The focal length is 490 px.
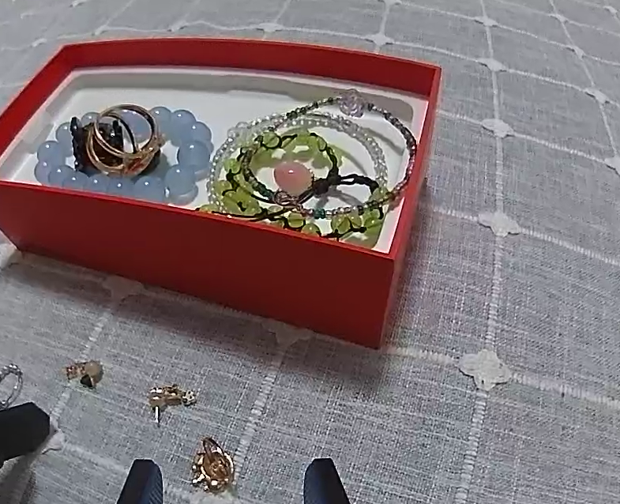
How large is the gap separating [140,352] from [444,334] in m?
0.112

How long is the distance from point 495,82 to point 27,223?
10.43 inches

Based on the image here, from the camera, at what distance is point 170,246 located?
156mm

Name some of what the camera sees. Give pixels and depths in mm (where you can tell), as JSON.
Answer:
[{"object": "grey quilted bedspread", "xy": [606, 291], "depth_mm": 179}, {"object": "charm", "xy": [213, 466], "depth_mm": 144}, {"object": "red box", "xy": [196, 259], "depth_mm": 158}, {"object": "silver beaded ring", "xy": [6, 385]}]

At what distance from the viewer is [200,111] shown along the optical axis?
193 millimetres

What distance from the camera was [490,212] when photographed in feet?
0.675

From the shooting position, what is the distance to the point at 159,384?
16.2cm

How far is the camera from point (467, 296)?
0.178 metres

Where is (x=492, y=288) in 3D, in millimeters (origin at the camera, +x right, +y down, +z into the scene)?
(71, 12, 180)

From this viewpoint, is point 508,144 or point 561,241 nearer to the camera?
point 561,241

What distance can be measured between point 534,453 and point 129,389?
144 mm

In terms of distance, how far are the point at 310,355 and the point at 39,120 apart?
166mm

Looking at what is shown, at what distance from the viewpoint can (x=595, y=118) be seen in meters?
0.253

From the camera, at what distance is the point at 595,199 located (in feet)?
0.696

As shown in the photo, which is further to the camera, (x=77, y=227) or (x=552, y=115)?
(x=552, y=115)

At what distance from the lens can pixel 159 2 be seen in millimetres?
364

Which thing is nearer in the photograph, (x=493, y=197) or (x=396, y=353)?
(x=396, y=353)

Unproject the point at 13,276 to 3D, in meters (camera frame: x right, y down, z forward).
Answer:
(-0.138, 0.006, 0.197)
